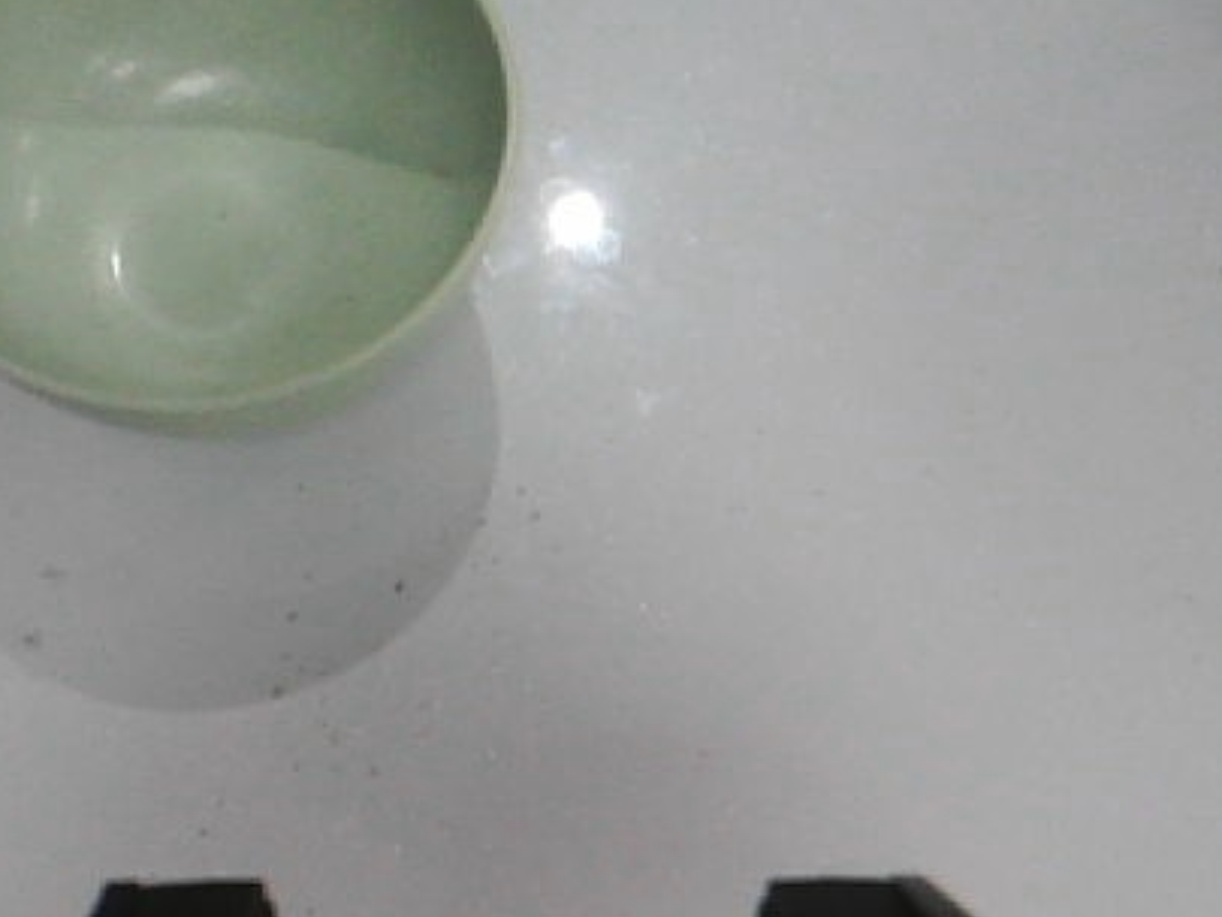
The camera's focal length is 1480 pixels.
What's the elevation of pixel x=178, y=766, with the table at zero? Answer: Its height is 0.0 cm.
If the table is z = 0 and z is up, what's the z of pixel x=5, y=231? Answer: It's 2.1 cm up.
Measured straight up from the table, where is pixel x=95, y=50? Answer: It's 2.8 cm up.
